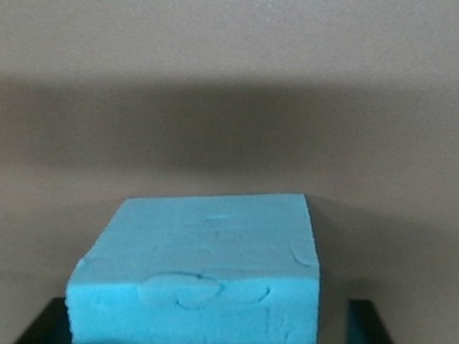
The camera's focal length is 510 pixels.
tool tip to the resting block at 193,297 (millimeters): 52
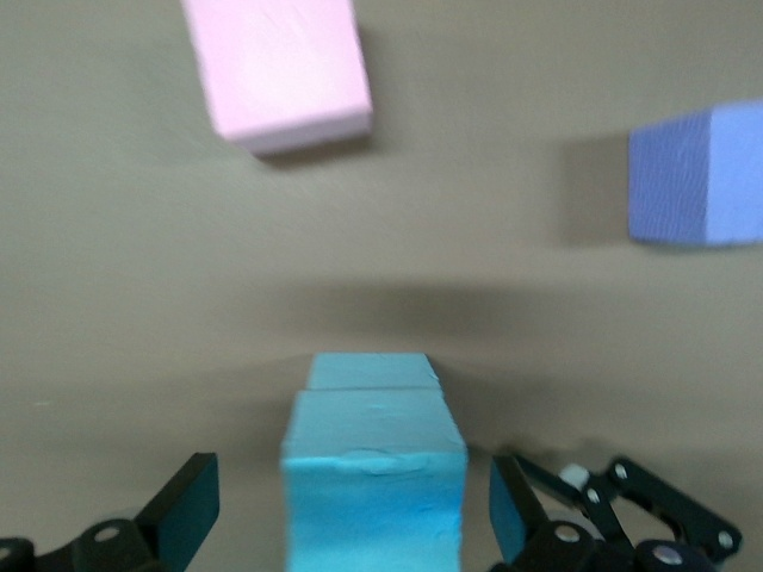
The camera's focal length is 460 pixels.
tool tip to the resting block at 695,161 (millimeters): 196
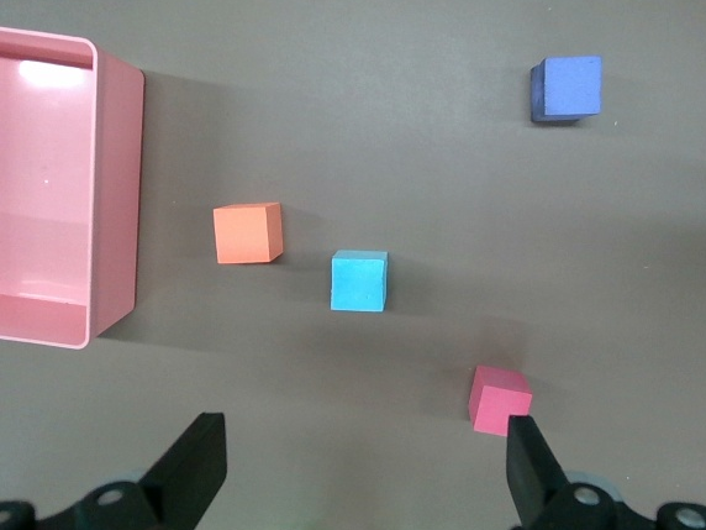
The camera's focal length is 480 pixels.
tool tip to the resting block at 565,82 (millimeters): 446
